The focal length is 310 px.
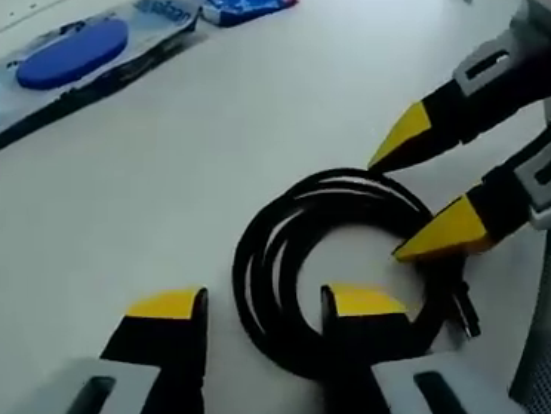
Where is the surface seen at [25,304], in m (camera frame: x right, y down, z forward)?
(-0.118, 0.054, 0.111)

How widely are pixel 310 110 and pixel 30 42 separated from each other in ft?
0.891

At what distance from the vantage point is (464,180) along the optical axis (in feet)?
0.641

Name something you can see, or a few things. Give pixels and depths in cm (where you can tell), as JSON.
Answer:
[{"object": "blue disc", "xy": [65, 58], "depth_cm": 18.8}, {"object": "coiled black cable", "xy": [331, 263]}, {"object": "white table", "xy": [92, 221], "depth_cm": 14.2}]

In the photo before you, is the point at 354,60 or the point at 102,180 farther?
the point at 354,60

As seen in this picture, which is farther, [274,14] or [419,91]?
[274,14]

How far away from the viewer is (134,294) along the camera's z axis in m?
0.128

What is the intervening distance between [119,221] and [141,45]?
0.148 metres

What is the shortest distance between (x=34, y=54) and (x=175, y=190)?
7.86 inches

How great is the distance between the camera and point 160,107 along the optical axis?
18.9 centimetres

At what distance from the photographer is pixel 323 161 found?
0.607ft

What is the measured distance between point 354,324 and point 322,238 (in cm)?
6.9

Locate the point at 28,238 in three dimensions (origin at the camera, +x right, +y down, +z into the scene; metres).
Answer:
(-0.129, 0.023, 0.128)

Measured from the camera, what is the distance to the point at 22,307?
110 mm

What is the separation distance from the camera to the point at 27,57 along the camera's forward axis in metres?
0.190

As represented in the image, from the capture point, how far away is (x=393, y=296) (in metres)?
0.146

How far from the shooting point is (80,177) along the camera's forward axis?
153 millimetres

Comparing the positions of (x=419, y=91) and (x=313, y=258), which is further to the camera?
(x=419, y=91)
